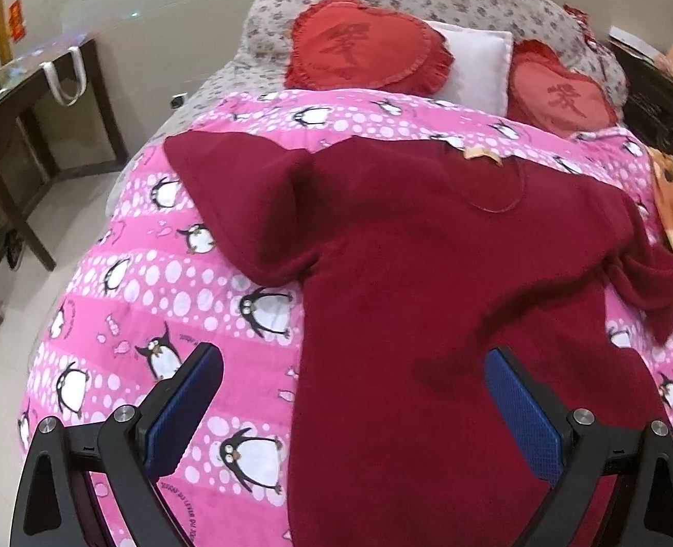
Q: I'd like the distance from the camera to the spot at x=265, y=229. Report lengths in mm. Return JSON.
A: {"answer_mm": 277}
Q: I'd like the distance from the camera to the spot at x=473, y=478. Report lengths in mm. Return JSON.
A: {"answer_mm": 192}
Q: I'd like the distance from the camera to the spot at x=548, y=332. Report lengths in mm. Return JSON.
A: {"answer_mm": 249}
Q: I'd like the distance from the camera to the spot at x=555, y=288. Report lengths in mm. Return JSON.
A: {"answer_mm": 259}
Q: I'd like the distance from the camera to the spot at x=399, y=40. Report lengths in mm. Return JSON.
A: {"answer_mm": 581}
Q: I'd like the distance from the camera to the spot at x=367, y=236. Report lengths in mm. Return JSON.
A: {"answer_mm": 318}
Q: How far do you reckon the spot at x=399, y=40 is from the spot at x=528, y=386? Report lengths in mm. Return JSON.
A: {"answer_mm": 766}
